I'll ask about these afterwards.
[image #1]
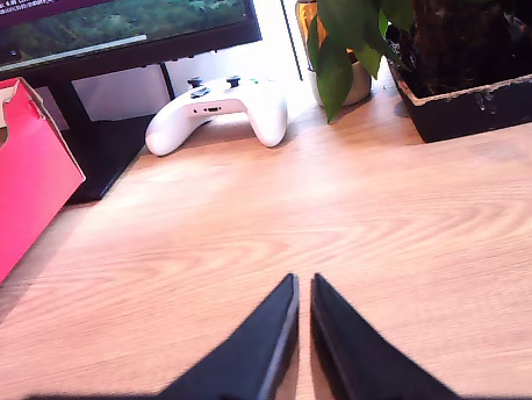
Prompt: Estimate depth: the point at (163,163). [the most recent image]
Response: ~55.4 centimeters

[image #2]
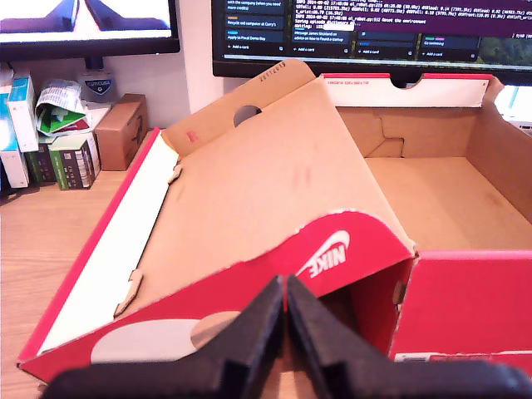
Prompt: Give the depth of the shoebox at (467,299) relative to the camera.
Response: ~19.2 centimeters

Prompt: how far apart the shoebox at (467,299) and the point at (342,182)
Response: ~9.9 centimeters

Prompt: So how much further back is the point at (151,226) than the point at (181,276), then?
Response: ~8.9 centimeters

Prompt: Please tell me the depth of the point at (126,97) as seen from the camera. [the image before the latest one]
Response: ~66.6 centimeters

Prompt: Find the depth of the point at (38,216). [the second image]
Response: ~38.2 centimeters

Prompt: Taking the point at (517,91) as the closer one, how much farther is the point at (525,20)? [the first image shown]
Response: ~7.0 centimeters

